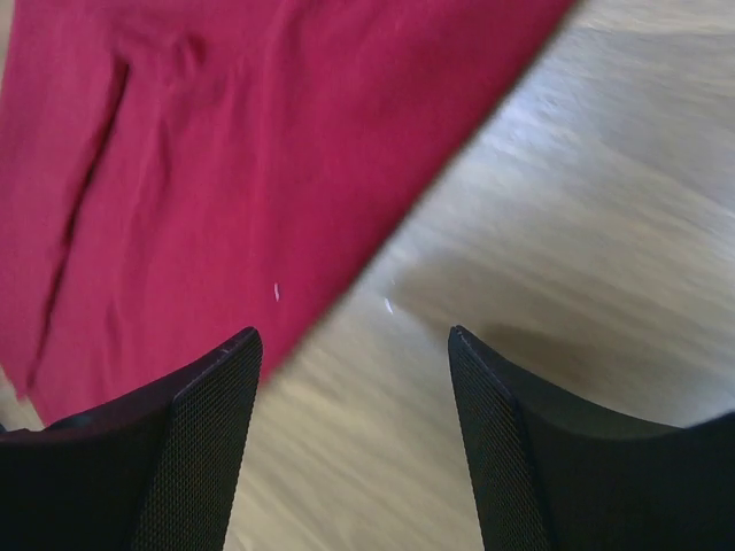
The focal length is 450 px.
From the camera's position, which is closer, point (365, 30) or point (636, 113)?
point (636, 113)

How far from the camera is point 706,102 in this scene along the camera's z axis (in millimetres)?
111

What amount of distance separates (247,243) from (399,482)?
12.6 cm

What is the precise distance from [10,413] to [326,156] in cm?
50.1

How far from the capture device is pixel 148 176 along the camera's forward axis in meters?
0.233

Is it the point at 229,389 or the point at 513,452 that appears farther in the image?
the point at 229,389

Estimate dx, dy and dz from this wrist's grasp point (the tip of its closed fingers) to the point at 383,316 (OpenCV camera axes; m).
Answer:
(0.011, -0.005, 0.029)

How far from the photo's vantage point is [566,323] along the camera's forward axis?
0.461 ft

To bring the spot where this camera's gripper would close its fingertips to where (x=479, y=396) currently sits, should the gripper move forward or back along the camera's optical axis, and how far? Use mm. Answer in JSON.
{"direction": "back", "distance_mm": 39}

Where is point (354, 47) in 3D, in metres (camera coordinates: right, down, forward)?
(-0.006, -0.080, 0.156)

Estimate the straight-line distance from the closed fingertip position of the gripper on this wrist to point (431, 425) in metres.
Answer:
0.056

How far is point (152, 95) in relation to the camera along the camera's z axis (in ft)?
0.745

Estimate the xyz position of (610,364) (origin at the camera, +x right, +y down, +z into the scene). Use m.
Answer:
(0.073, 0.026, 0.136)

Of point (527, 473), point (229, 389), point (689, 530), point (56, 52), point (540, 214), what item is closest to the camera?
point (689, 530)

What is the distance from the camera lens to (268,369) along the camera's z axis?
0.724ft

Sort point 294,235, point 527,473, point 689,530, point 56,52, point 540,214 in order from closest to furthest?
point 689,530 → point 527,473 → point 540,214 → point 294,235 → point 56,52

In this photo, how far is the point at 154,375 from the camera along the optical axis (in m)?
0.283

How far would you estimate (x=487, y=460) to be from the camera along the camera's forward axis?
10.3cm

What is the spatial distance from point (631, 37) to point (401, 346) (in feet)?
0.399

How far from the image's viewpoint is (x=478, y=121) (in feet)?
0.466

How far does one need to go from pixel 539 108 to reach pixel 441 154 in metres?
0.033

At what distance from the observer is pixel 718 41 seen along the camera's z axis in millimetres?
107

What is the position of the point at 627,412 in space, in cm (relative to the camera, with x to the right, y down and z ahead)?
(7.8, 4.1, 13.6)

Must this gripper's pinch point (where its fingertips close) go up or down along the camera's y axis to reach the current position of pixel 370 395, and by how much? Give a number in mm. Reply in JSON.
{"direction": "down", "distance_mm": 30}

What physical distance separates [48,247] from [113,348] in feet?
0.304

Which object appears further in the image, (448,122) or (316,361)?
(316,361)

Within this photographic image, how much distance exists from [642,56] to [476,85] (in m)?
0.044
